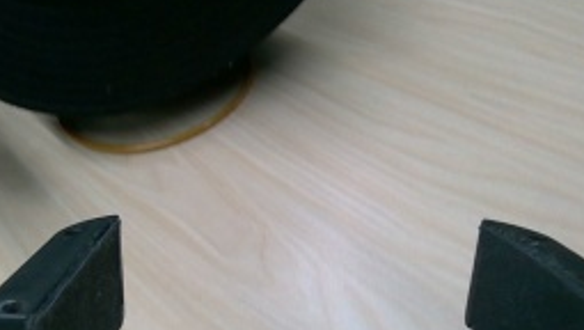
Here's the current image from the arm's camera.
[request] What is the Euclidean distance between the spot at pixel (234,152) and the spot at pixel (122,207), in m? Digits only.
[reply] 0.08
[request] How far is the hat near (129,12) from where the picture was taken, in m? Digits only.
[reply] 0.29
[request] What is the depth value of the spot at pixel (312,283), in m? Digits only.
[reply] 0.25
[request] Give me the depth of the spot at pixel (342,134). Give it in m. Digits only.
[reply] 0.32
